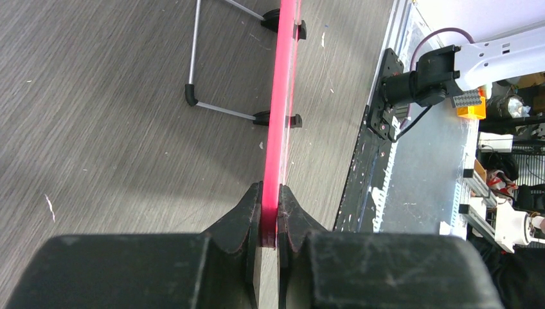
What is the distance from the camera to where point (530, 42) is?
390mm

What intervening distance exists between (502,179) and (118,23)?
401.0cm

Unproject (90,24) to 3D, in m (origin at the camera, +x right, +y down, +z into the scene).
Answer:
(-0.179, -0.129, 0.270)

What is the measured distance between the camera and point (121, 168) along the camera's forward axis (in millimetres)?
282

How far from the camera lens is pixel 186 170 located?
323 mm

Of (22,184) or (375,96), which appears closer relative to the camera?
(22,184)

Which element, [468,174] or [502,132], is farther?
[502,132]

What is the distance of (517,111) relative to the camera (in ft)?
8.68

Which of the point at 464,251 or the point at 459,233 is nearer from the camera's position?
the point at 464,251

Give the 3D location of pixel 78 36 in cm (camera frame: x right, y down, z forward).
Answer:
(-18.6, -11.5, 26.4)

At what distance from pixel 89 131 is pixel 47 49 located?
3.13 inches

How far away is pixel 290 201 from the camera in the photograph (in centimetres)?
11.2

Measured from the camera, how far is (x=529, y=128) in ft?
9.91

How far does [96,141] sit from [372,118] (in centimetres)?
46.4

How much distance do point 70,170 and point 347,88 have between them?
440mm

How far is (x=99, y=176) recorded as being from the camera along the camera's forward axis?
270mm

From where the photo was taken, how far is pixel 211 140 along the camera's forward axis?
0.34 metres
